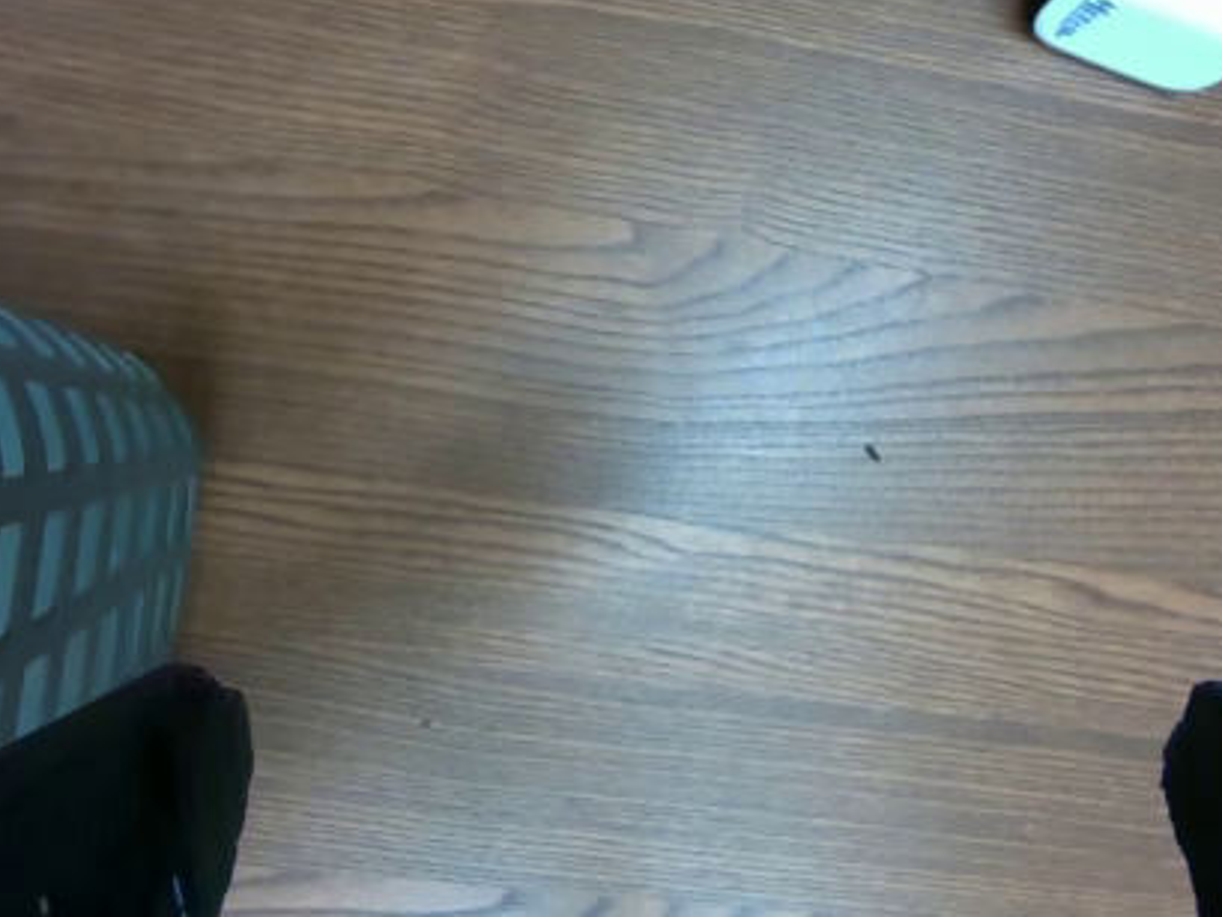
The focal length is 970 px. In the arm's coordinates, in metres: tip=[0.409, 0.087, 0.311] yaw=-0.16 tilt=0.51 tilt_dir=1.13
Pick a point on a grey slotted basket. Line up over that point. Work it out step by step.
Grey slotted basket: at (31, 452)
Where the gripper would land: (584, 486)
Offset right in the image ≈ -0.131 m
Offset up in the image ≈ 0.021 m
Image right, in the arm's axes = (cos(yaw), sin(yaw)) = (cos(-0.16), sin(-0.16)) = (0.987, -0.159)
Image up, in the arm's axes = (-sin(yaw), cos(yaw)) = (0.159, 0.987)
Move = offset right × image right + offset up × image up = -0.131 × (0.987, -0.159) + 0.021 × (0.159, 0.987) = (-0.126, 0.042) m
Goal = tip + move = (0.409, 0.087) + (-0.126, 0.042) = (0.283, 0.129) m
Distance to move = √((-0.126)² + 0.042²) = 0.133 m
Lined up before moving (within 0.02 m)? 0.133 ≥ 0.02, so no
